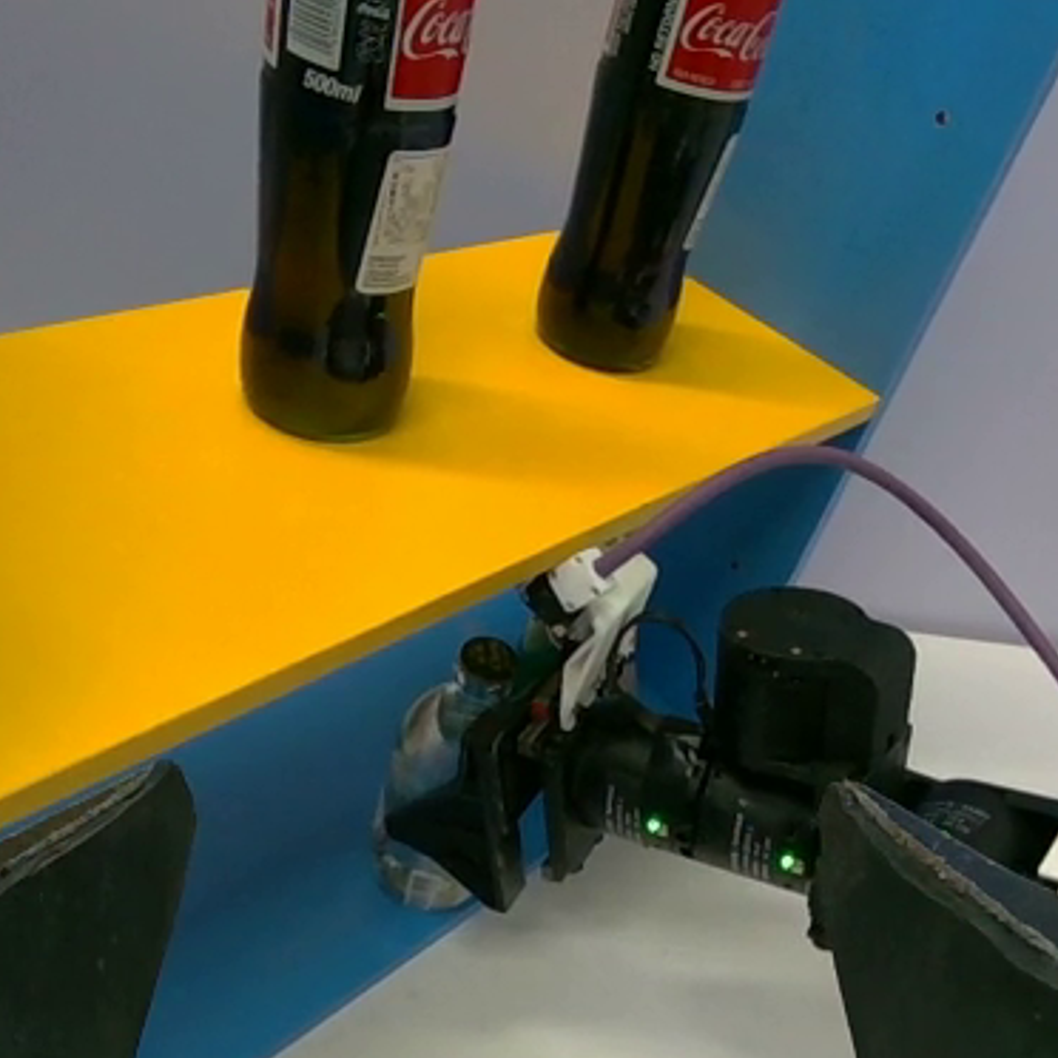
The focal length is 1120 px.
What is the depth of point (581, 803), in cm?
48.5
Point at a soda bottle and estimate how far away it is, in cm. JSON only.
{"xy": [692, 38], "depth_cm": 41.5}
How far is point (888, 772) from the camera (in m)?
0.43
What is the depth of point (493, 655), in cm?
51.6
